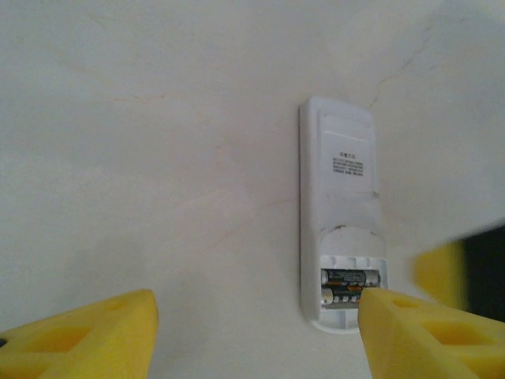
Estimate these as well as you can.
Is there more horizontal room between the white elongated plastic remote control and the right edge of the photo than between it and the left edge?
no
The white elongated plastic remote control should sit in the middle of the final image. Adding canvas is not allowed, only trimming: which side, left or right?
left
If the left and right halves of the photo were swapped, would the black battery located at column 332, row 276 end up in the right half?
no
